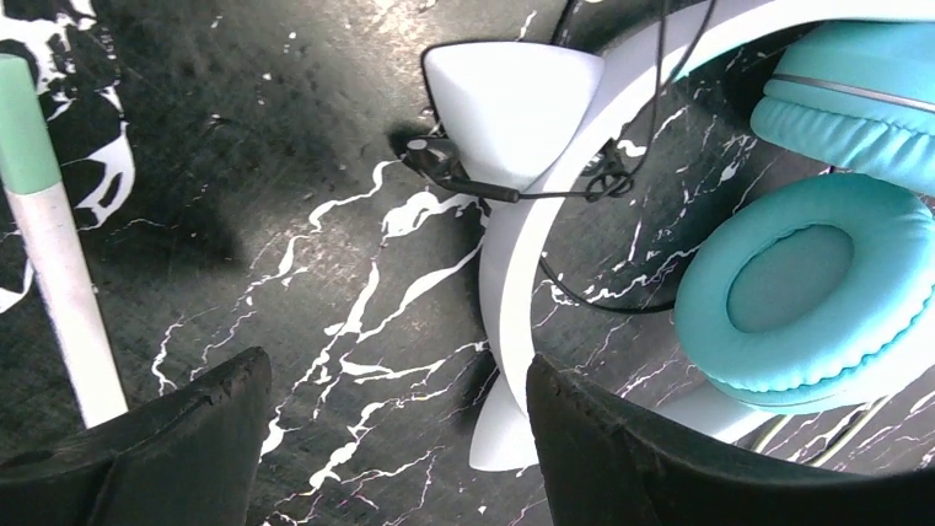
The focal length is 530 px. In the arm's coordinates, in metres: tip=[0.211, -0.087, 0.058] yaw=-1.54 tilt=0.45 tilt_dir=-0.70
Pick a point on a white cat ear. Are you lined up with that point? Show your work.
White cat ear: at (512, 89)
Going straight down, the gripper lands at: (358, 286)
Error right in the picture ≈ 0.040 m
Error up in the picture ≈ 0.067 m
Picture right, in the arm's axes = (cos(yaw), sin(yaw)) = (cos(-1.54), sin(-1.54)) = (0.031, -1.000)
Picture up, in the arm's axes = (-sin(yaw), cos(yaw)) = (1.000, 0.031)
Move = error right × picture right + error up × picture up = 0.040 × (0.031, -1.000) + 0.067 × (1.000, 0.031) = (0.068, -0.038) m
Goal = tip + move = (0.211, -0.087) + (0.068, -0.038) = (0.279, -0.125) m
Distance to move = √(0.068² + (-0.038)²) = 0.078 m
Lined up (within 0.02 m)? 0.078 ≥ 0.02, so no
